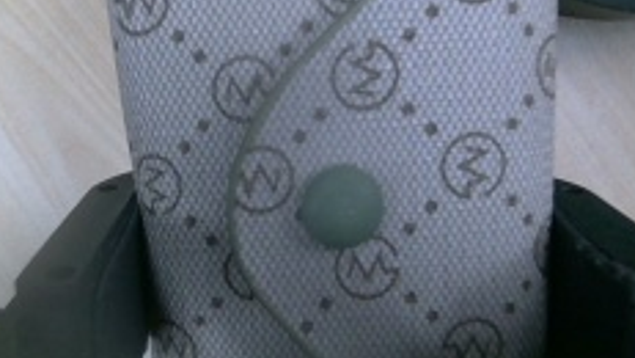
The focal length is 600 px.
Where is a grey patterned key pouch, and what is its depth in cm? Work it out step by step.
Location: (344, 205)
Edges: (136, 176), (551, 176)
Apparent span = 551 - 136 = 415 px
True span ≈ 5.4 cm
Distance from the camera = focal length · true span / apparent span = 600 · 5.4 / 415 = 7.8 cm
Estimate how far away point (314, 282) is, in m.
0.077
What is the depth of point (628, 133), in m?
0.167
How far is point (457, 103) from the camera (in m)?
0.072
